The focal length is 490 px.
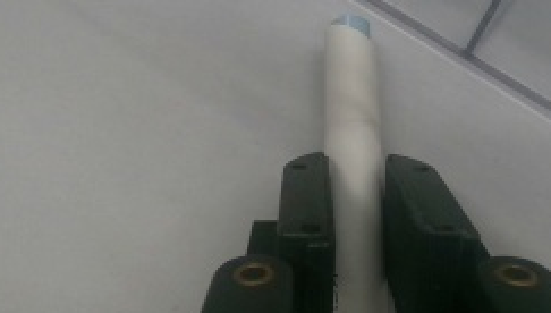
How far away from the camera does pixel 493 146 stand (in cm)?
11.8

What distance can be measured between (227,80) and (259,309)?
0.254 ft

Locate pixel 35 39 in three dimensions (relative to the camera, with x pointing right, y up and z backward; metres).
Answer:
(-0.063, 0.031, -0.134)

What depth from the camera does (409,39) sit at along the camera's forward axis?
0.130 m

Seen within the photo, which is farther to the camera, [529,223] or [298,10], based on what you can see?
[298,10]

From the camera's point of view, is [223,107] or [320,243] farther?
[223,107]

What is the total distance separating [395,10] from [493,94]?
3.4cm

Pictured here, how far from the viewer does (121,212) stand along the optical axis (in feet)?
0.382

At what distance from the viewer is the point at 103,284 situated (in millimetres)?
111

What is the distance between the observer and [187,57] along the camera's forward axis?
0.130 metres

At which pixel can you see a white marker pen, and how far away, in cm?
(350, 105), 9.7 cm

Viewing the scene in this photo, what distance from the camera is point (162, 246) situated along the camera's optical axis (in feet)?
0.371

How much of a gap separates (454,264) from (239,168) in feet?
0.199

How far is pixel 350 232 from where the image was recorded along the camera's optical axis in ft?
0.285

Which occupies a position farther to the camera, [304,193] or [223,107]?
[223,107]

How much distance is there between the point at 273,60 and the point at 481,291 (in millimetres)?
83

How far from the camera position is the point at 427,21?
131mm

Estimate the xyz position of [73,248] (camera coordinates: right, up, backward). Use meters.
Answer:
(-0.045, -0.021, -0.114)
